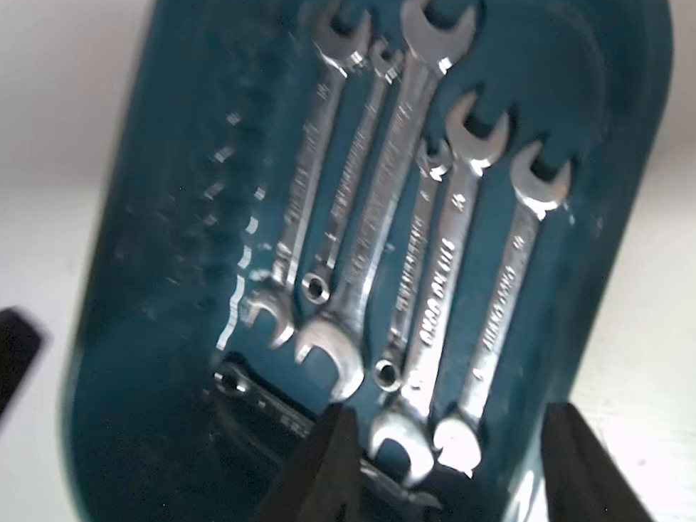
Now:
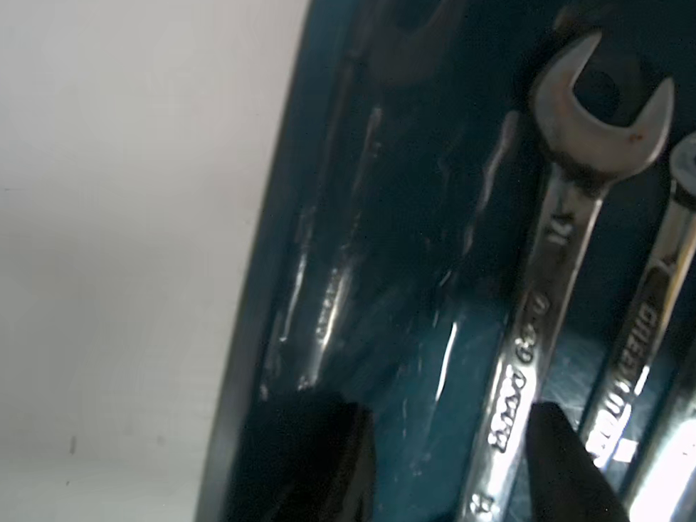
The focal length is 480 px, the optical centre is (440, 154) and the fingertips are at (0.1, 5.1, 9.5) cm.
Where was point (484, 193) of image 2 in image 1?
[288, 74]
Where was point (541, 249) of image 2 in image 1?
[314, 100]
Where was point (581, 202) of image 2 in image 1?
[333, 75]
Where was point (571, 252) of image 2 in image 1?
[328, 101]
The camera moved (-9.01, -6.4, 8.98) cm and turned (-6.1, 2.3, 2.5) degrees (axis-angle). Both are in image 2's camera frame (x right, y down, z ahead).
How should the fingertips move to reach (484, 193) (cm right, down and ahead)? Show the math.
Match in image 1: (288, 74)
Lens distortion: small
Without the rotation = (288, 74) rotated by (6.1, -2.3, -2.5) degrees = (258, 26)
Shift in x = 258 − 484 = -226 px
Pixels from centre = 258 − 440 = -182 px
Depth = (focal length × move right − pixels from centre × move ahead) / shift = (480 × (-9.01) − (-182) × 8.98) / (-226) = (-4324.8 − (-1634.36)) / (-226) = -2690.44 / (-226) = 11.9 cm
Right of the camera = (x − centre x) × depth / focal length = (484 − 440) × 11.9 / 480 = 1.1 cm
Down from the camera = (y − centre y) × depth / focal length = (193 − 154) × 11.9 / 480 = 1.0 cm
From the fingertips = (right, down, depth) − fingertips = (1.1, 1.0, 11.9) − (0.1, 5.1, 9.5) = (1.0, -4.1, 2.4) cm
Is that point where the fingertips would close? no
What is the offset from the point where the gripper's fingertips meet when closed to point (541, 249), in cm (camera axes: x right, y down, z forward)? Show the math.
Match in image 1: (314, 100)
Lens distortion: small
Without the rotation = (314, 100) rotated by (6.1, -2.3, -2.5) degrees = (287, 53)
Shift in x = 287 − 541 = -254 px
Pixels from centre = 287 − 440 = -153 px
Depth = (focal length × move right − pixels from centre × move ahead) / shift = (480 × (-9.01) − (-153) × 8.98) / (-254) = (-4324.8 − (-1373.94)) / (-254) = -2950.86 / (-254) = 11.6 cm
Right of the camera ≈ 2.5 cm
Down from the camera ≈ 2.1 cm
From the fingertips = (right, down, depth) − fingertips = (2.5, 2.1, 11.6) − (0.1, 5.1, 9.5) = (2.4, -3.0, 2.1) cm
Is that point where the fingertips would close? no
